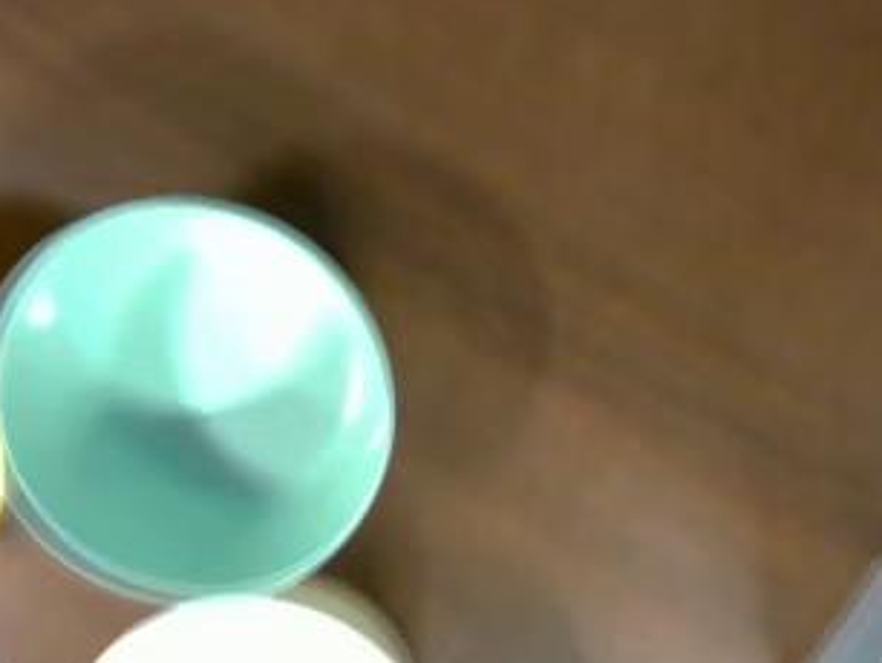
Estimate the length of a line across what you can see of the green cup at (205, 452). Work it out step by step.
Actual size ≈ 12.2 cm
Opposite edges: (148, 199), (237, 592)
Size in the image = √((237 − 148)² + (592 − 199)²) = 403 px
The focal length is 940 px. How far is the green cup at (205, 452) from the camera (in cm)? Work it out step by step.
Depth = focal length × actual size ÷ size in the image = 940 × 12.2 ÷ 403 = 28.5 cm
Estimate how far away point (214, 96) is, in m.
0.301
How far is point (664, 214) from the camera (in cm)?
30.0
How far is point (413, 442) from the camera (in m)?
0.318
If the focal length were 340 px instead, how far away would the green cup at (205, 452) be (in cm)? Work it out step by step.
Depth = focal length × actual size ÷ size in the image = 340 × 12.2 ÷ 403 = 10.3 cm
